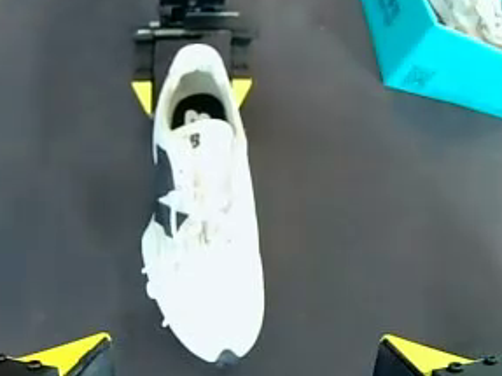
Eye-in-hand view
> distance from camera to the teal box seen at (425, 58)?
43.0 centimeters
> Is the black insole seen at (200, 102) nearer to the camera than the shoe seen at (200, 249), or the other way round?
The shoe
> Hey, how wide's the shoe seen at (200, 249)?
8.8 centimeters
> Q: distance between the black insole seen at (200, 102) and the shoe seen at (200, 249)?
16.6 centimeters
